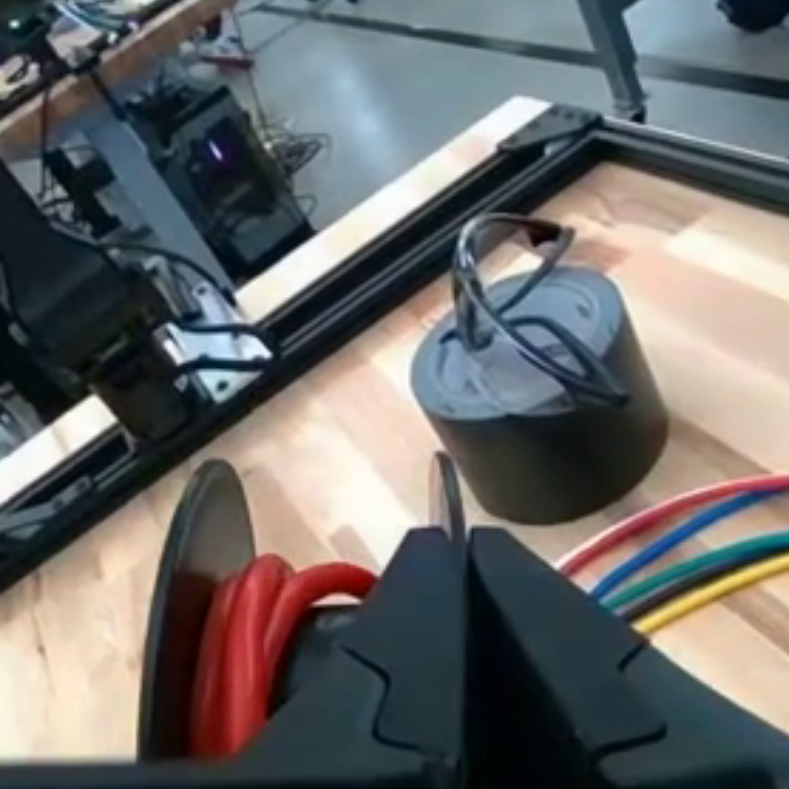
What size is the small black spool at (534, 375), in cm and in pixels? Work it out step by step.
True size: about 13.7 cm
Endpoints: (460, 246), (609, 504)
Size in the image = sqrt((609 - 460)^2 + (504 - 246)^2) = 298 px
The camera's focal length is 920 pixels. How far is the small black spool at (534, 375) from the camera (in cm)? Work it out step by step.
Distance = focal length * true size / size in the image = 920 * 13.7 / 298 = 42.3 cm
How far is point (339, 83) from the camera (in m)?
3.821
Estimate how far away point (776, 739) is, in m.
0.062
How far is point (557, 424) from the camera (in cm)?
38.8
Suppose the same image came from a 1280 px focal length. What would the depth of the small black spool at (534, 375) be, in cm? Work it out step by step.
Distance = focal length * true size / size in the image = 1280 * 13.7 / 298 = 58.8 cm
